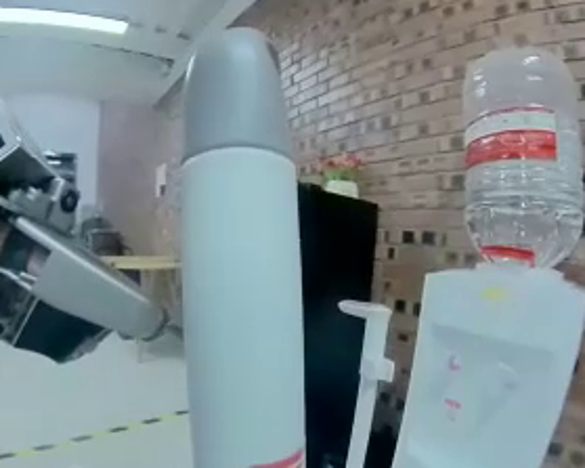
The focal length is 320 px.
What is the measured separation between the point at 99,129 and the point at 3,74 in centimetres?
135.4

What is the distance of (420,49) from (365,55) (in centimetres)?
26.6

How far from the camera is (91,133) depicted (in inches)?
143.06

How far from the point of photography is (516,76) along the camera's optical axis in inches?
23.38

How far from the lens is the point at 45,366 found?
181.1cm

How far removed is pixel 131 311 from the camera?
15.6 centimetres

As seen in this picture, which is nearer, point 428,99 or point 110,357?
point 428,99

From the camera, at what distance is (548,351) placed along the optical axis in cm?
45.9

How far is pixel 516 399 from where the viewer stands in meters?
0.484

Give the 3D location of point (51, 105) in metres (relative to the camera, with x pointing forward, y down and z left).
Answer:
(3.264, -1.725, 2.890)

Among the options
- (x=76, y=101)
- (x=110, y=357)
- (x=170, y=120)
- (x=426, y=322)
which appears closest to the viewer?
(x=426, y=322)

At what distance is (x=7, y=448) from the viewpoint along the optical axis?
896 millimetres

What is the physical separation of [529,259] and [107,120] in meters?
4.596

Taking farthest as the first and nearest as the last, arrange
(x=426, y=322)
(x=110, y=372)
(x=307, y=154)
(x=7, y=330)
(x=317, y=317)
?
(x=110, y=372), (x=307, y=154), (x=317, y=317), (x=426, y=322), (x=7, y=330)

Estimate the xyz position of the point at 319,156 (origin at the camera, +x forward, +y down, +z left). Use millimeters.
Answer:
(1561, -379, -133)

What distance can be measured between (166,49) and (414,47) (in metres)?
2.832

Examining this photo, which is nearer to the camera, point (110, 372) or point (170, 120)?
point (110, 372)

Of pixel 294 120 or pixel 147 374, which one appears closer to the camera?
pixel 294 120

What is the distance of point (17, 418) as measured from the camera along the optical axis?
1.132 m

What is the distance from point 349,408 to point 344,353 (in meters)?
0.272

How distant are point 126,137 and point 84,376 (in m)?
3.008

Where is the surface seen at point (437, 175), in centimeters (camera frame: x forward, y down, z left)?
(111.0, -22.0, -51.4)

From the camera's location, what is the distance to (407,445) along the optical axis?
0.643m
